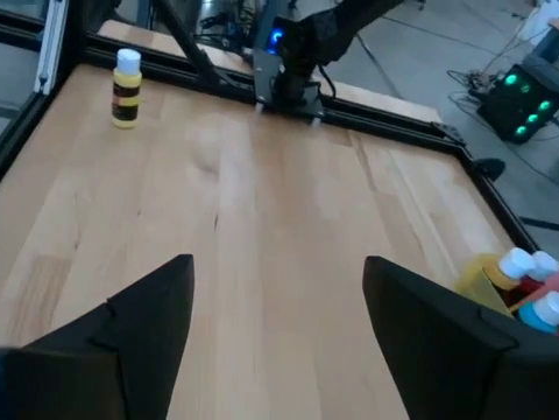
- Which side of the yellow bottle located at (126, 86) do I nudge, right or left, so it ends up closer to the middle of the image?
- Left.
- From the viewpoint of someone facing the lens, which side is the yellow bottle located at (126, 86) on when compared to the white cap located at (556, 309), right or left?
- Right.
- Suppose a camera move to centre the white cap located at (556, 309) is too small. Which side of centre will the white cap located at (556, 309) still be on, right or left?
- Right.
